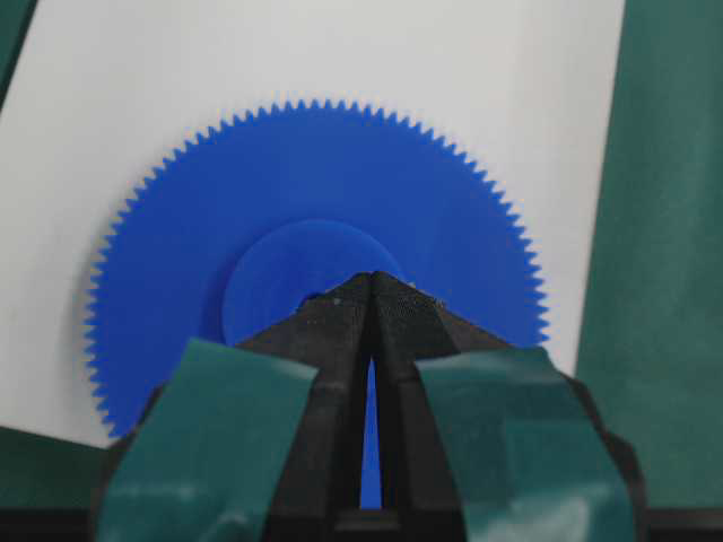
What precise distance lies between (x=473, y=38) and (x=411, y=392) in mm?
213

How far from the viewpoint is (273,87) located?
26.1cm

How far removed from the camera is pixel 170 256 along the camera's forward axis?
0.750 feet

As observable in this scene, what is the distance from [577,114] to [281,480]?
234 mm

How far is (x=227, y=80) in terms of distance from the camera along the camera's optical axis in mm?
261

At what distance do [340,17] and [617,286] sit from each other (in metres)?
0.144

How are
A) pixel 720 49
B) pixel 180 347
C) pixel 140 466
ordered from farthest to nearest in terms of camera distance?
pixel 720 49
pixel 180 347
pixel 140 466

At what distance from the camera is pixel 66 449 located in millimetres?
238

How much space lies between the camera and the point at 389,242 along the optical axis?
0.769 ft

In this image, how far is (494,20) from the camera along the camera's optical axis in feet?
0.894

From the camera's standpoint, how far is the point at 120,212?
23.0 centimetres

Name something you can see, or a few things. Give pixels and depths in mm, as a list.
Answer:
- raised hub (305,282): 226 mm

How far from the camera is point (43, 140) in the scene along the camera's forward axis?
0.831 ft

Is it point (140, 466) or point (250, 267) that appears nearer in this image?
point (140, 466)

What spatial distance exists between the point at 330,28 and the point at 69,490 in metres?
0.186

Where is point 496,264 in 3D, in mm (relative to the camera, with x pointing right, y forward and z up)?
(49, 236, 1)

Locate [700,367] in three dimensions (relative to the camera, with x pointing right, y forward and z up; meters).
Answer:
(0.129, 0.262, -0.037)

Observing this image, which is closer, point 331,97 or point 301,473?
point 301,473
